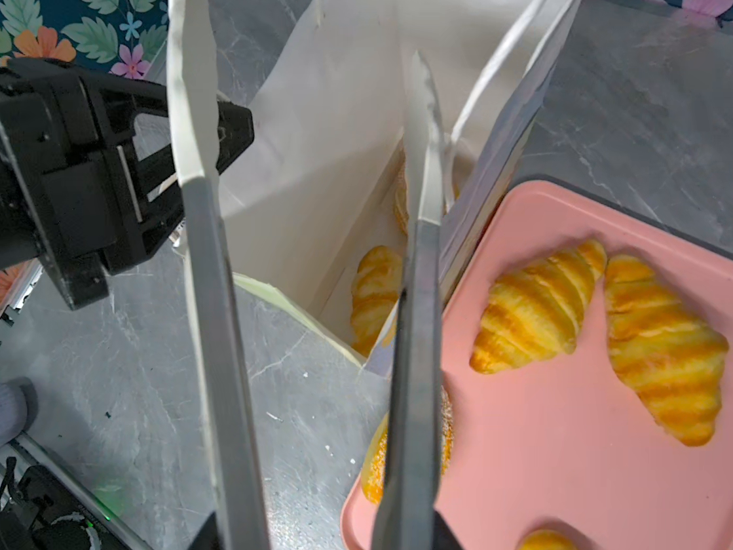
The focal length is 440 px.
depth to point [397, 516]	2.8 inches
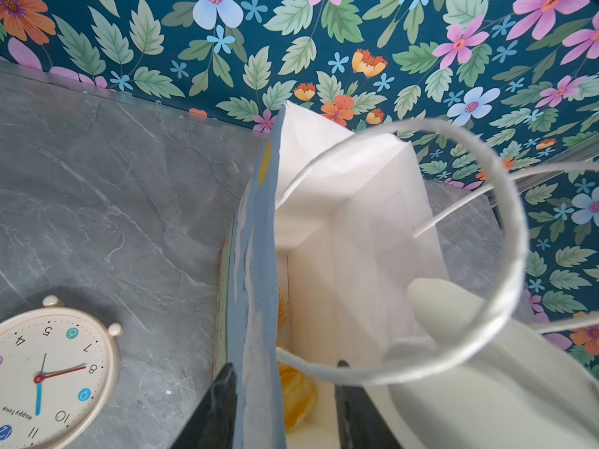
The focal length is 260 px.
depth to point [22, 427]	8.5 inches
